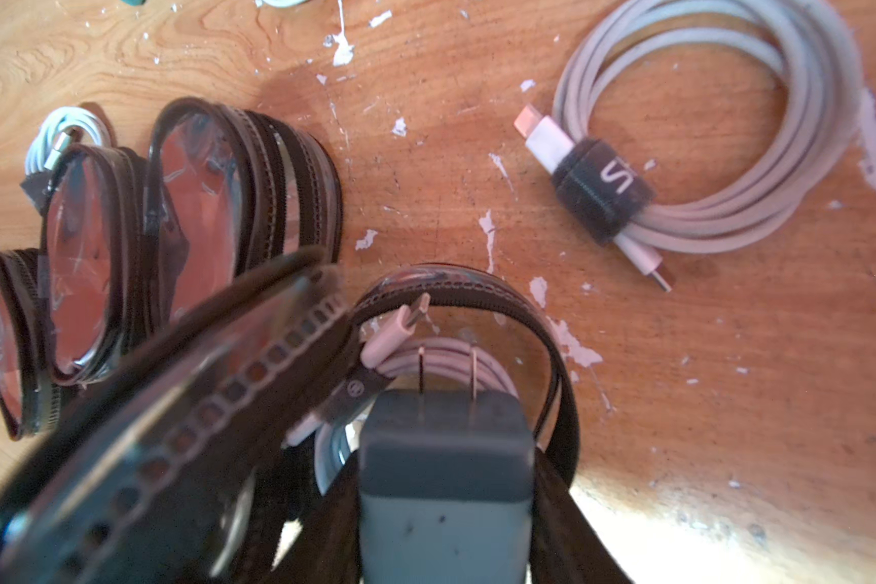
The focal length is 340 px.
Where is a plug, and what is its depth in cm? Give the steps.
Location: (445, 449)
Endpoints: (359, 486), (534, 486)
Size in the image = 534 - 359 = 175 px
True size ≈ 3.7 cm
Distance = focal length · true size / size in the image = 340 · 3.7 / 175 = 7.2 cm
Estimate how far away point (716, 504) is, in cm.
10.1
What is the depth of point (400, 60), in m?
0.138
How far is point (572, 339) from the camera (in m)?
0.115
